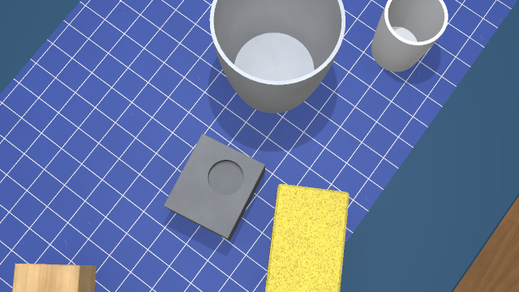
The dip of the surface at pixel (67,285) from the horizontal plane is 0 degrees.
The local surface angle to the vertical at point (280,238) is 90 degrees.
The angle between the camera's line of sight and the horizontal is 79 degrees.
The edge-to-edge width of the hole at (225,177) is 30 millimeters.
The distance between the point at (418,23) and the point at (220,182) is 227 millimeters.
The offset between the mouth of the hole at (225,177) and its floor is 8 millimeters.
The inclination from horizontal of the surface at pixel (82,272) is 88 degrees.
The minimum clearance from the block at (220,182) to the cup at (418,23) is 144 millimeters.
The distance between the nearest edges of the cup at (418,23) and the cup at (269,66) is 42 millimeters.
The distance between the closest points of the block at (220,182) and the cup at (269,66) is 42 millimeters.
